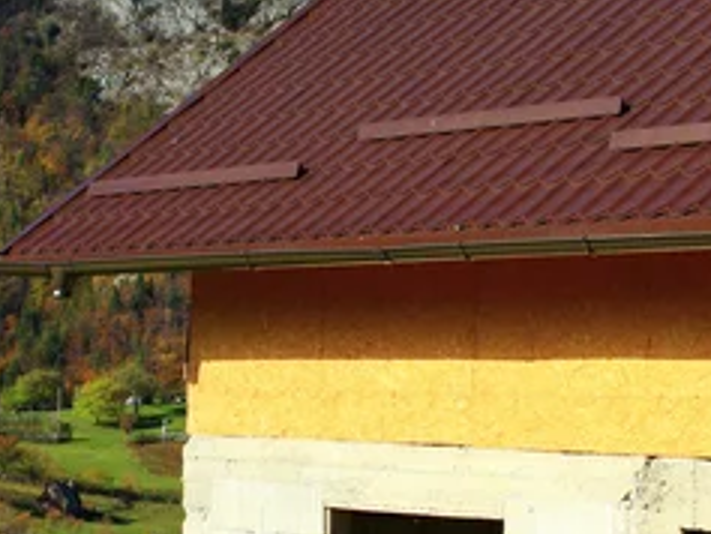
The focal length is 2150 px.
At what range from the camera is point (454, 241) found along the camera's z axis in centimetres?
1091

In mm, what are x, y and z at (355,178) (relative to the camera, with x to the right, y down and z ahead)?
(-1, -508, 12337)

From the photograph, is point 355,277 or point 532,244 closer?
point 532,244

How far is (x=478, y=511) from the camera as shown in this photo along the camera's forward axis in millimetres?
11795

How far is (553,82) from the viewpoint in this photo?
12312mm

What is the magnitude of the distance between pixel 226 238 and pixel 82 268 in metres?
1.13

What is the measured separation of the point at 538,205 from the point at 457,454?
1.77 m

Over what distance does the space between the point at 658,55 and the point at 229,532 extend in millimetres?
3909

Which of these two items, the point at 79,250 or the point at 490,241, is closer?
the point at 490,241

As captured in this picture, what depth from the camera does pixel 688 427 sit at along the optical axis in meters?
10.8

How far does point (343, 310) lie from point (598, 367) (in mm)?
1925

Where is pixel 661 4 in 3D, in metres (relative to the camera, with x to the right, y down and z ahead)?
(1.80, -1.54, 12.69)

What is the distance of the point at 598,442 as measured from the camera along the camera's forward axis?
36.9 ft

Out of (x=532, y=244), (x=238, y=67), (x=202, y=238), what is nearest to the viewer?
(x=532, y=244)

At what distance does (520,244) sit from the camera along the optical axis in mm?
10615

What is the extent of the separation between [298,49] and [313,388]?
296 cm

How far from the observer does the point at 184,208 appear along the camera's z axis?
13.1m

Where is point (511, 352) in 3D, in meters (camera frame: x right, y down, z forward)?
(0.85, 0.47, 11.71)

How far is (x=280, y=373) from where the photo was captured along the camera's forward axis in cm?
1298

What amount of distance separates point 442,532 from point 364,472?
86.1 inches

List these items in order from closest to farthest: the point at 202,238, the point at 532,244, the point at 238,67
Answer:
1. the point at 532,244
2. the point at 202,238
3. the point at 238,67

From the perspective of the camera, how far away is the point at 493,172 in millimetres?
11585
